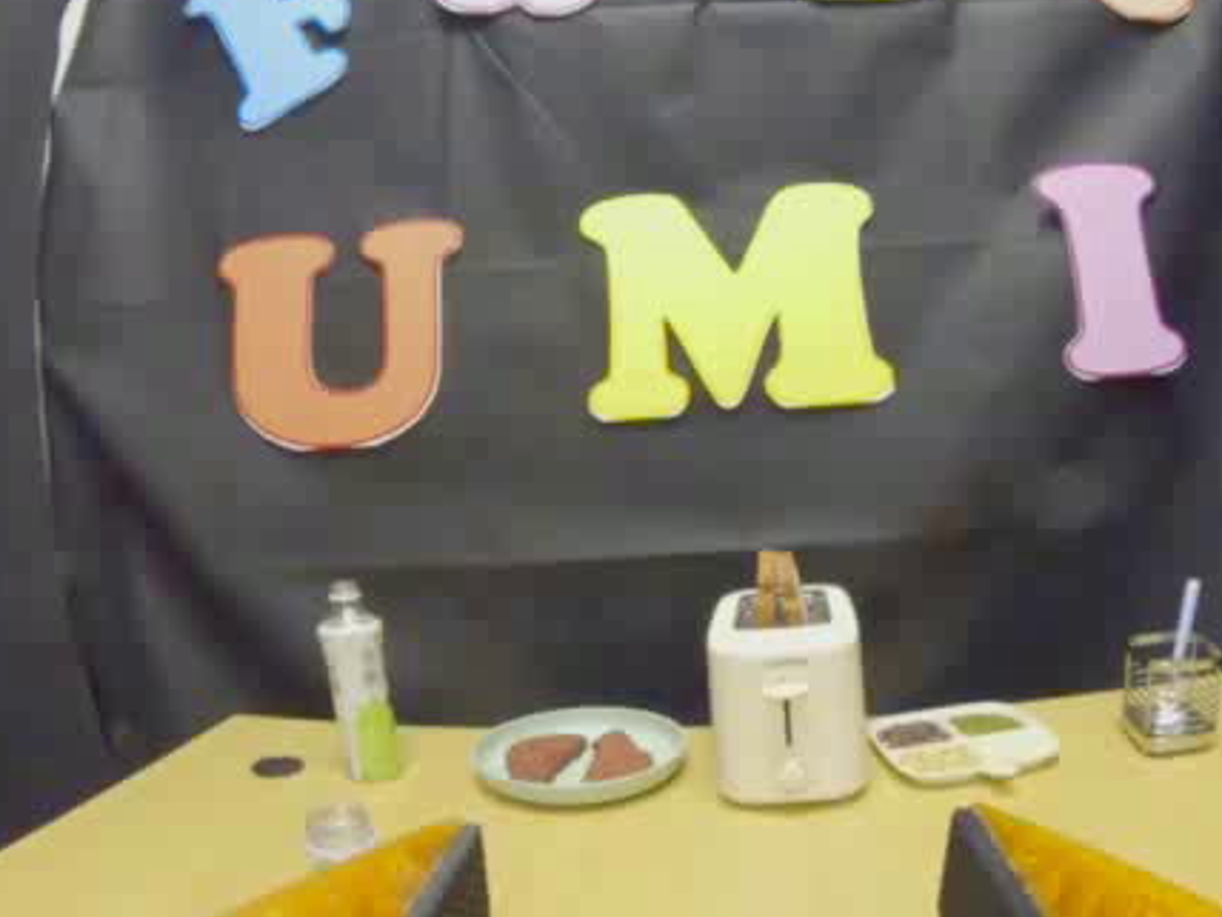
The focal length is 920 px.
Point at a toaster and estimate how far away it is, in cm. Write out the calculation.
Pixel: (789, 712)
Opposite edges: (713, 702), (864, 688)
Size in pixels = sqrt((864 - 713)^2 + (702 - 688)^2) = 152 px
Physical size: about 12.0 cm
Distance = focal length * physical size / size in pixels = 920 * 12.0 / 152 = 72.6 cm
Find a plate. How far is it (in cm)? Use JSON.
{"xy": [586, 727], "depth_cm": 87.8}
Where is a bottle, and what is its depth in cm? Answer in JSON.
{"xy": [358, 641], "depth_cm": 79.3}
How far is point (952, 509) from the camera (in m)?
1.011
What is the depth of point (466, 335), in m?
1.030
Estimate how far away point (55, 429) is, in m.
0.966
